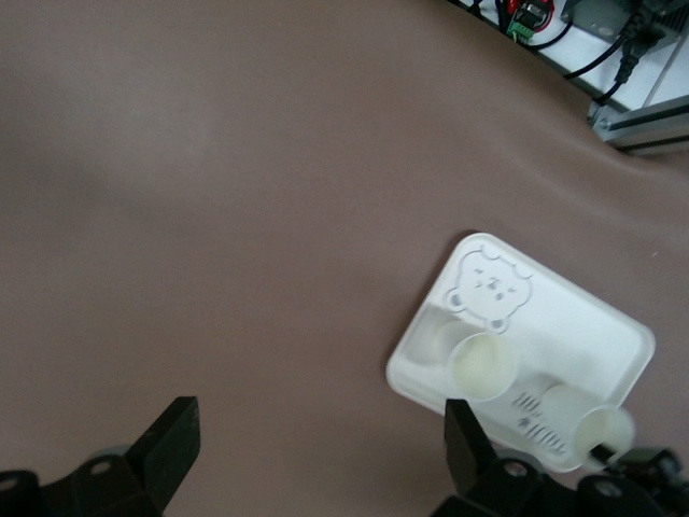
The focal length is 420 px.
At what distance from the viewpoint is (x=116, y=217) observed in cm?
45.9

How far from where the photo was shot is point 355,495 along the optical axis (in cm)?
53.3

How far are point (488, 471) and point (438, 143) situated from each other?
0.43 meters

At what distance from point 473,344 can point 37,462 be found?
1.741ft

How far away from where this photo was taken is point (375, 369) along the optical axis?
0.51 meters

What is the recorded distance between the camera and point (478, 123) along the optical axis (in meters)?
0.49

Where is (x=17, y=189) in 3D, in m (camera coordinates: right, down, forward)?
(-0.355, -0.080, 0.445)

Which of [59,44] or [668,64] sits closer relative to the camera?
[59,44]

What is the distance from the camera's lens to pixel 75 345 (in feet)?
1.55

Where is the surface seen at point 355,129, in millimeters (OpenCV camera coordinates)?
(9, -152, 474)

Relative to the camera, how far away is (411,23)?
1.524 feet

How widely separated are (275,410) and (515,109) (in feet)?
1.51

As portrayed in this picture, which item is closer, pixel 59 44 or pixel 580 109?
pixel 59 44

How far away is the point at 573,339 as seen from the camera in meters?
0.54

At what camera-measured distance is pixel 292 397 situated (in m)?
0.51

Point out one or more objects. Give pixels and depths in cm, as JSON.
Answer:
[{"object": "tray", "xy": [560, 312], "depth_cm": 52.8}]

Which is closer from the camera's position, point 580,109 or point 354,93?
point 354,93

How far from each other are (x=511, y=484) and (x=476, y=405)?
473 millimetres
